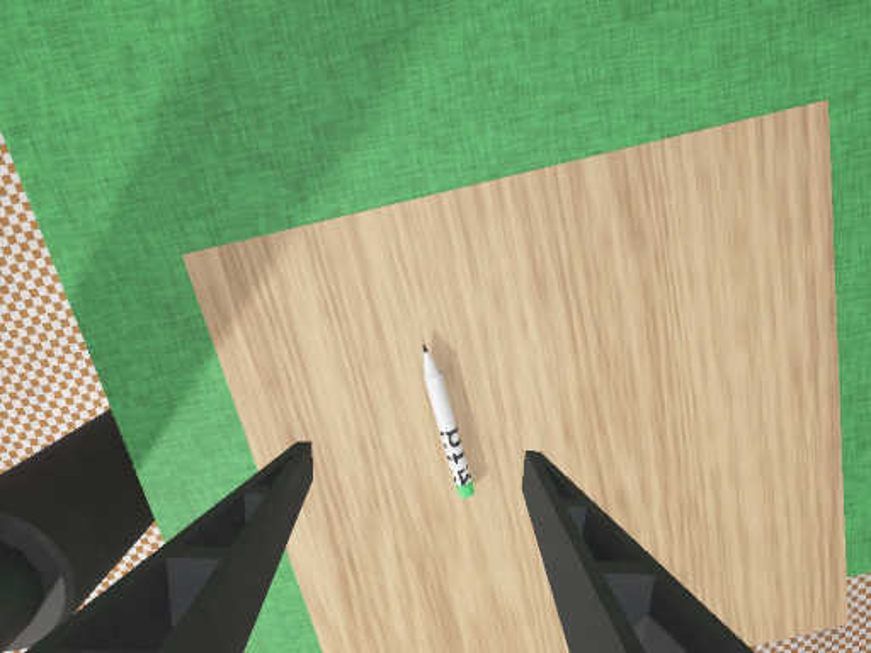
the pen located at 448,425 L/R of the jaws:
right
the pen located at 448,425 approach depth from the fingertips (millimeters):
99
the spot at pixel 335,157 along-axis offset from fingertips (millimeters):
108
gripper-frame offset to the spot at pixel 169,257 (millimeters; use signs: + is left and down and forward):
(+127, -55, +106)
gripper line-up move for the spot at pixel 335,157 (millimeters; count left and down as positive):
(+42, -103)
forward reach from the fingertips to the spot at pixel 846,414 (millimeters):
115
